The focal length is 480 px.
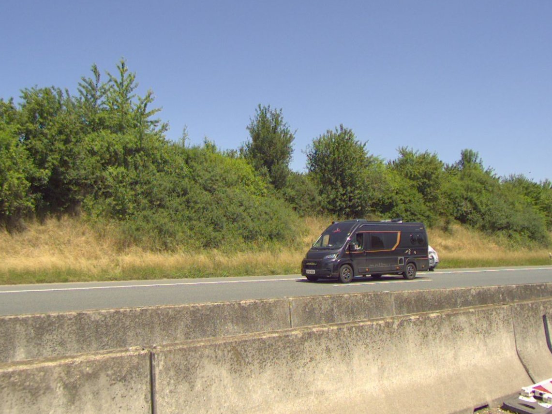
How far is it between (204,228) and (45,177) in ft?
29.8

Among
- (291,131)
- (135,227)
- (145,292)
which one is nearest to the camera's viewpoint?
(145,292)

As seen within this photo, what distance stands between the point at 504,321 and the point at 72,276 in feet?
57.3

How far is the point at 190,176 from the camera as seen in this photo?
29.9 meters

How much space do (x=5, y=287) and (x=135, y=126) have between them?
660 inches

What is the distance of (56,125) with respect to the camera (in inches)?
994

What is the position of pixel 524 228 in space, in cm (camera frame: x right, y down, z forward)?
(2456, 210, 5114)

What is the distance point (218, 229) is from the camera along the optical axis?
28.1 metres

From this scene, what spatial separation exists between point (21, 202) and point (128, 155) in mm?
6795

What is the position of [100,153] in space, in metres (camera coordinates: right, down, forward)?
(-10.48, -3.10, 27.54)

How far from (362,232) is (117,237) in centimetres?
1248

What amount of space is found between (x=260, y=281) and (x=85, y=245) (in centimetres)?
1053

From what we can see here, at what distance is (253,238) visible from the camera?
96.5ft

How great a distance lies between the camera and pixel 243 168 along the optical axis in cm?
3341

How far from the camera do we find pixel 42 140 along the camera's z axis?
24398mm

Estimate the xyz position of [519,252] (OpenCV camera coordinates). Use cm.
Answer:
(2026, 374, 4287)

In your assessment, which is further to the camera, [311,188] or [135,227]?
[311,188]

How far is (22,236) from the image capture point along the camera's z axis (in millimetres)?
22272

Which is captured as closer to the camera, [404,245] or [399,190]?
[404,245]

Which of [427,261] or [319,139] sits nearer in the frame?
[427,261]

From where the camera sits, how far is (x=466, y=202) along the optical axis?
50.9 metres

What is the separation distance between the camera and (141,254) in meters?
21.5

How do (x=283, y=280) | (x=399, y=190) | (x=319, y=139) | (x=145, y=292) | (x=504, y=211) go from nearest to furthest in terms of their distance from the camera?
1. (x=145, y=292)
2. (x=283, y=280)
3. (x=319, y=139)
4. (x=399, y=190)
5. (x=504, y=211)
